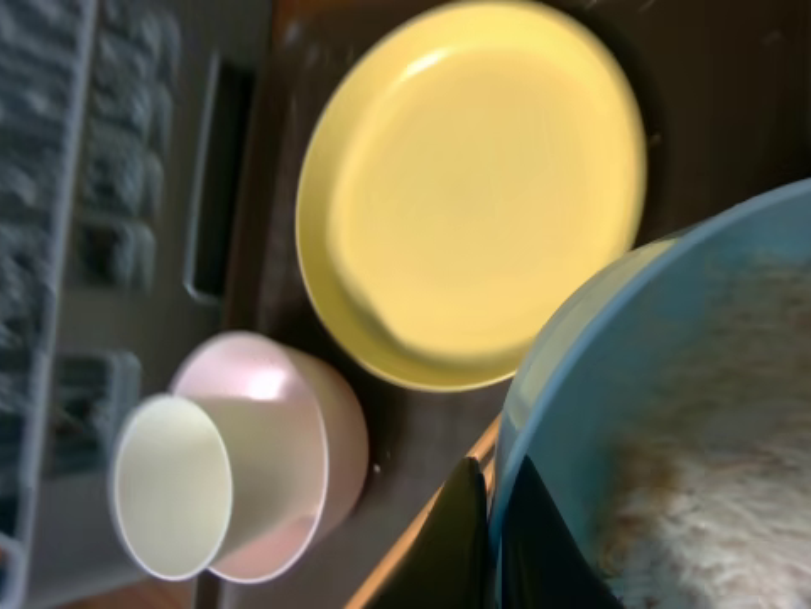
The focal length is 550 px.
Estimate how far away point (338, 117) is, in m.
0.295
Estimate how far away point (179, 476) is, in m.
0.246
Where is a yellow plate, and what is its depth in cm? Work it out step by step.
Pixel: (475, 170)
Edge pixels: (331, 331), (597, 41)
Size in the image = sqrt((597 - 331)**2 + (331 - 41)**2) = 394 px
Physical size ~ 18.5 cm
Distance from the camera = focal length * physical size / size in the image = 550 * 18.5 / 394 = 25.8 cm
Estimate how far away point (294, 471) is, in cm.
24.6
